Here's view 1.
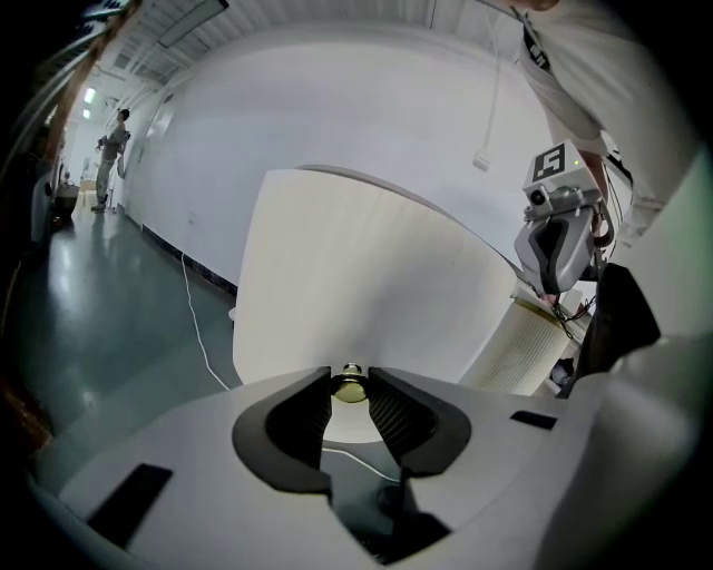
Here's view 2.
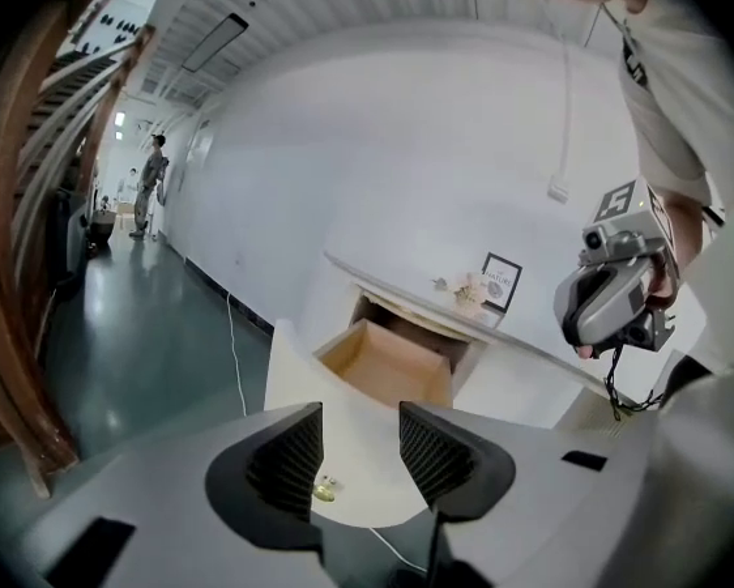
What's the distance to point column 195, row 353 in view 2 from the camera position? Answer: 34.9 inches or so.
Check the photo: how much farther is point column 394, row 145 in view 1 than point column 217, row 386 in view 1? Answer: Around 8.8 inches deeper.
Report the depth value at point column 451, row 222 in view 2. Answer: Roughly 31.5 inches from the viewpoint.
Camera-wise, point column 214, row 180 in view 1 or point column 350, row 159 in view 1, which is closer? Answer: Point column 350, row 159 in view 1 sits closer.
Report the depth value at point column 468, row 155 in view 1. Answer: It's 26.5 inches away.
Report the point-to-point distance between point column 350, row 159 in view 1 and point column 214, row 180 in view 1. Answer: That's roughly 39.8 inches.
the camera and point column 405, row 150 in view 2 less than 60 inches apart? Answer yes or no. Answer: yes
